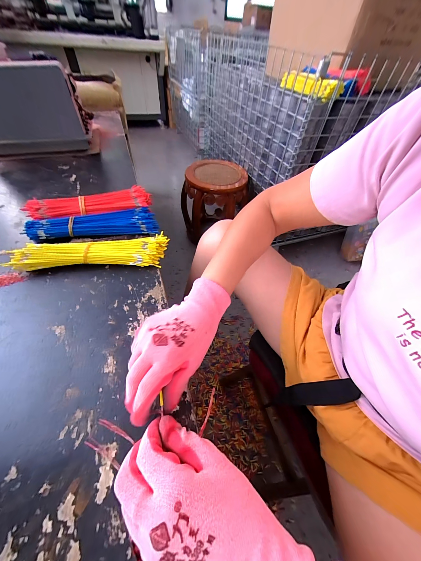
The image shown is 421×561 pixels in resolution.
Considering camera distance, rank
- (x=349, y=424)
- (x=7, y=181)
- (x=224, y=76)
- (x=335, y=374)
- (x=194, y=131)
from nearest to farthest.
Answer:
(x=349, y=424) → (x=335, y=374) → (x=7, y=181) → (x=224, y=76) → (x=194, y=131)

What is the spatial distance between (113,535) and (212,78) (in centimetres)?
161.7

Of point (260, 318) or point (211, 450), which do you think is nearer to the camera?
point (211, 450)

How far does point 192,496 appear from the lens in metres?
0.143

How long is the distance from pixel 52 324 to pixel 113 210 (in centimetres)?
27.0

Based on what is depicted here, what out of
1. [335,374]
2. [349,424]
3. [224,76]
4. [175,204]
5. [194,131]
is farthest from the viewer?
[194,131]

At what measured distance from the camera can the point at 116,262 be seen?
1.265 ft

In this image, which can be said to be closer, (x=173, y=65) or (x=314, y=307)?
(x=314, y=307)

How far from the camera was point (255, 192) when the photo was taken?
1044 millimetres

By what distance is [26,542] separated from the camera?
18.9 cm

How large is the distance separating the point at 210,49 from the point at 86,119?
2.891 ft

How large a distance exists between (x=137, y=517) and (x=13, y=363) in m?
0.264

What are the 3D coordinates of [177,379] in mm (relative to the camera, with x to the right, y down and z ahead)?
(-36, 108, 224)

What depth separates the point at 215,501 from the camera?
0.145 m

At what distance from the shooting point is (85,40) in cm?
166.7

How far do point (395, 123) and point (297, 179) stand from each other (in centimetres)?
13.0

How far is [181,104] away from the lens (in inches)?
75.83

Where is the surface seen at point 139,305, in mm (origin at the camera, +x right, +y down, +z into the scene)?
(-118, 42, 342)

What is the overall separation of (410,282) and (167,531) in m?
0.258

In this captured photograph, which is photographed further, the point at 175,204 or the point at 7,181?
the point at 175,204

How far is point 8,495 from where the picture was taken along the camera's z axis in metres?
0.206

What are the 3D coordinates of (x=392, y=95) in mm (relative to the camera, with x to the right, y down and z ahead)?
(644, -658, 733)

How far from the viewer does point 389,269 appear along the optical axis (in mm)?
186
